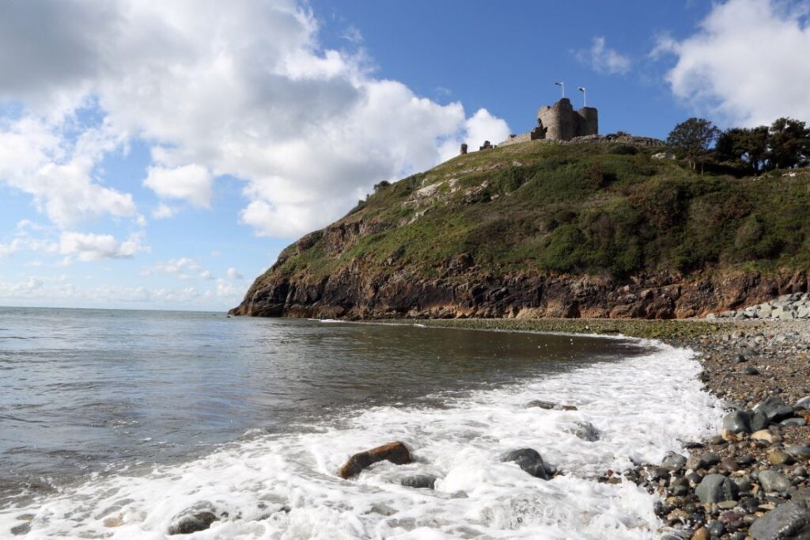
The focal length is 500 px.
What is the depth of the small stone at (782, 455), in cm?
651.2
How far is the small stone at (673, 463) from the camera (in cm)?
691.8
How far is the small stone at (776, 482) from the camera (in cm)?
576.2
